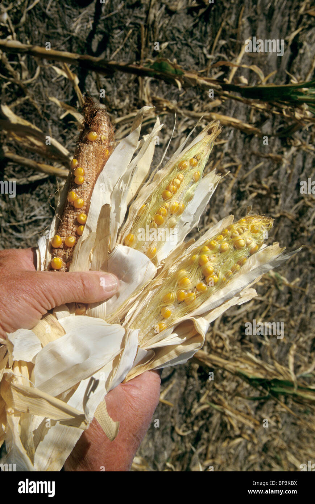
> What depth does the camera see the corn cob at (81, 182) at? In centimetres, please. No need to be exact. Number only.
25
> Find the distance between the ear of corn at (203, 273) and the camera. In centimetres, please. No need to be exact. Number only.
25
> What depth would a depth sensor at the camera report for the surface at (94, 205)? In centimetres, please. No need to be exact. Number only.
25
> Determine whether the surface at (74, 394) is located at a distance greater than 30 cm from the camera.
Nope
> Guess how far the surface at (123, 363) is from the lens. In centimetres, please. No need to be exact. Number only.
23
